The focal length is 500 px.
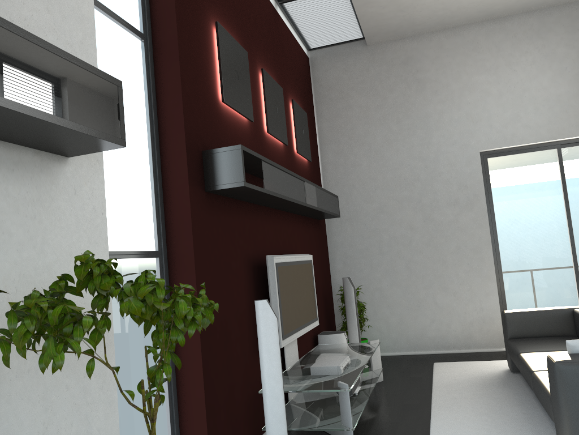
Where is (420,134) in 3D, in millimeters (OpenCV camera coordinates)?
(1870, -1179, 7134)

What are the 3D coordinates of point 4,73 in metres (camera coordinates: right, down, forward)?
(-0.91, -0.46, 1.61)

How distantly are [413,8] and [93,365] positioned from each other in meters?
6.27

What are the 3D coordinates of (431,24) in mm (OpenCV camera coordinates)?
(1955, -2665, 6919)

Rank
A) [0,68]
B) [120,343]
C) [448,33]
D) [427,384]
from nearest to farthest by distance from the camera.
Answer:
1. [0,68]
2. [120,343]
3. [427,384]
4. [448,33]

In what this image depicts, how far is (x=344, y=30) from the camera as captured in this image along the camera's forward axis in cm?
712

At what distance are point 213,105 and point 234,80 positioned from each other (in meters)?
0.49

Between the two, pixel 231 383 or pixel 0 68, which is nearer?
pixel 0 68

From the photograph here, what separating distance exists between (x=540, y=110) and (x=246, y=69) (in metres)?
4.28

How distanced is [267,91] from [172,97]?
74.1 inches

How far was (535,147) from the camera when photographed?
22.3 ft

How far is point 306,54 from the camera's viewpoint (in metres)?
7.51

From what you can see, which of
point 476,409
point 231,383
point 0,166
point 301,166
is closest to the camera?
point 0,166

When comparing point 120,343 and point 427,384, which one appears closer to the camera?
point 120,343

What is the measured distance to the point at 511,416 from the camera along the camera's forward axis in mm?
4092

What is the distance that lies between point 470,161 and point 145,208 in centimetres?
508

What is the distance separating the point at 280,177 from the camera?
4.45 m

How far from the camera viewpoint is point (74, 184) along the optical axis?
7.57 ft

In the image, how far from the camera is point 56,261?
215 cm

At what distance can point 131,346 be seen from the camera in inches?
115

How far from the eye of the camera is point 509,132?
6799mm

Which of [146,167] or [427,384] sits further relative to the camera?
[427,384]

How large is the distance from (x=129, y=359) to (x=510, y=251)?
5.55m
